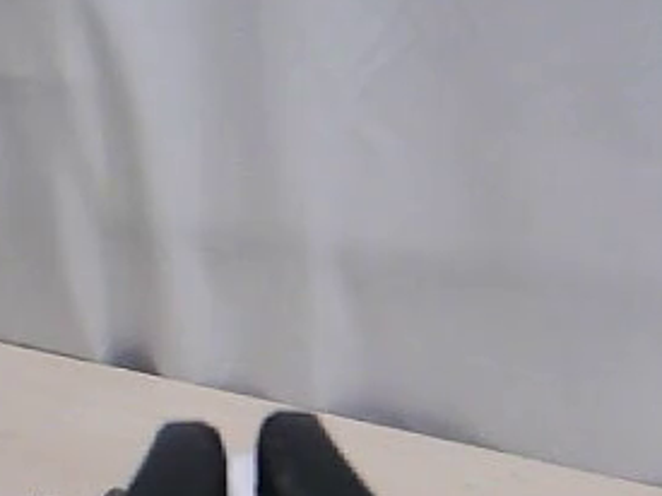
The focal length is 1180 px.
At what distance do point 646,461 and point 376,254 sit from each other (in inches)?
8.44

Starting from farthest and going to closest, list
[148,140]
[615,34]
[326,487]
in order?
[148,140], [615,34], [326,487]

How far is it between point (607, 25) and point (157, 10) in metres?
0.30

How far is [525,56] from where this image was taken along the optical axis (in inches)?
28.88

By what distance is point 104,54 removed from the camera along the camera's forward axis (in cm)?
83.5

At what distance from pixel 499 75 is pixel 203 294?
0.907 ft

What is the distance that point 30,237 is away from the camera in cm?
91.7

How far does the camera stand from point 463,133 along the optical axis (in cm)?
76.4

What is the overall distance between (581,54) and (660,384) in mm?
211

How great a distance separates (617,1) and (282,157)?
0.24 metres

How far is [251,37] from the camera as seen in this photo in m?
0.79

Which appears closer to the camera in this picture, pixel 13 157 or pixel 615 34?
pixel 615 34

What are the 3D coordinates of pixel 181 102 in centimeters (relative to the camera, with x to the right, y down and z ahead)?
(-10.5, -10.3, 82.8)

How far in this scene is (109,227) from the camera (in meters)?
0.89

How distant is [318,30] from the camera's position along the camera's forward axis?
2.544ft

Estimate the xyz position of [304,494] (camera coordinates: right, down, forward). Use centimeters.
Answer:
(-0.2, 2.0, 9.8)

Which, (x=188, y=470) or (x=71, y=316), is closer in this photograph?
(x=188, y=470)

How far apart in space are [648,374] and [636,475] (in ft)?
0.24

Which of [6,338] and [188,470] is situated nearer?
[188,470]

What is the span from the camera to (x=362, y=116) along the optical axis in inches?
30.89

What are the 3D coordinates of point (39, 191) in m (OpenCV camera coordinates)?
(-0.224, -0.044, 0.897)

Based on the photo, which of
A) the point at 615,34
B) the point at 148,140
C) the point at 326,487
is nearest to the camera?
the point at 326,487

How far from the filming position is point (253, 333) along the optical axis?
0.88 metres
